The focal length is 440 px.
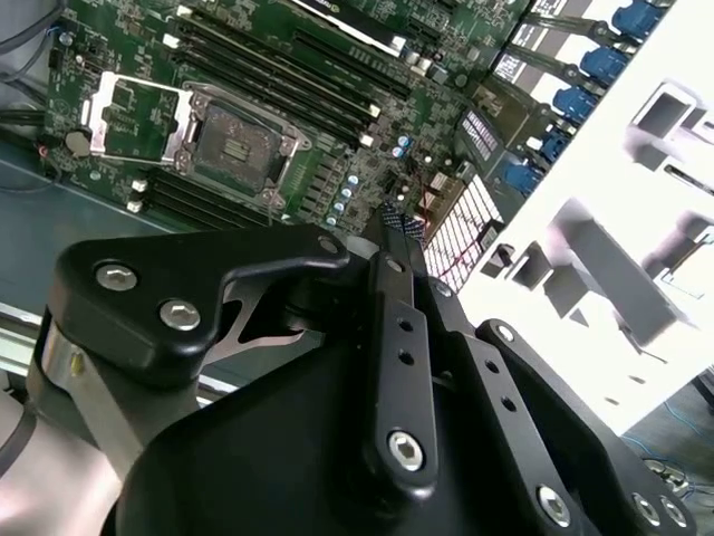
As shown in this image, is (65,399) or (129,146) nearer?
(65,399)

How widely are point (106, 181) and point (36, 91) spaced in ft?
0.272

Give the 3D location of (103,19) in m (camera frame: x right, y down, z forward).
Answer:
(-0.174, -0.171, 0.303)

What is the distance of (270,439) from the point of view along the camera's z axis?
2.50 inches

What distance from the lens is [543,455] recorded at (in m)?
0.073

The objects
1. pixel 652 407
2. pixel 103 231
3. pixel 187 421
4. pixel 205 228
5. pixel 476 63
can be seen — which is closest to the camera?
pixel 187 421

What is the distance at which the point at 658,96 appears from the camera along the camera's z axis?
29.5 cm

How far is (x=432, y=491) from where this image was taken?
0.060 m

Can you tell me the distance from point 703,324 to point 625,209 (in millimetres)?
179

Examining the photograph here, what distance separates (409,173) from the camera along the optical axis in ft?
1.128

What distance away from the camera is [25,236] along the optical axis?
30.1cm

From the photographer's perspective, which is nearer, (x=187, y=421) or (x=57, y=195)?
(x=187, y=421)

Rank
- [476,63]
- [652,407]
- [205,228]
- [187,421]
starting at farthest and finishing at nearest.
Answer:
[652,407]
[205,228]
[476,63]
[187,421]

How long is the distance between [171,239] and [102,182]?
0.335 metres

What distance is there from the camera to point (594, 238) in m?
0.375

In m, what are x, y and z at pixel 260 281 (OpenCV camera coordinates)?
(-0.020, 0.003, 0.095)

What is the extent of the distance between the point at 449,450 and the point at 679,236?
41.7 cm

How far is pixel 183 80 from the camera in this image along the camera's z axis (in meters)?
0.322

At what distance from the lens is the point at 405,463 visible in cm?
6.1

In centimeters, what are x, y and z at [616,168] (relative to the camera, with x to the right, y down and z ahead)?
(21.4, -8.0, 35.9)

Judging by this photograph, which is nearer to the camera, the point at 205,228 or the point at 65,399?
the point at 65,399

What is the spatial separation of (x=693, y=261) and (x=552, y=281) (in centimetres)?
11.6

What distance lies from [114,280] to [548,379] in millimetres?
93
